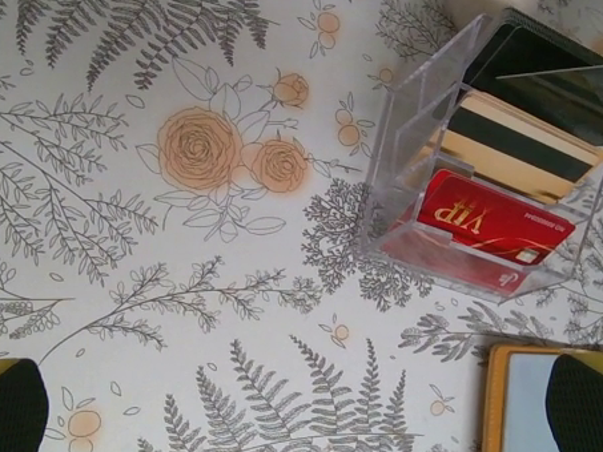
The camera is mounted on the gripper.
Give the depth of the box at pixel (481, 184) relative to the camera. In cm, please. Answer: 24.7
Is the point at (164, 371) less than 31 cm from the camera? True or false? Answer: True
What's the depth of the point at (187, 25) in this frame, in cm? Answer: 24.1
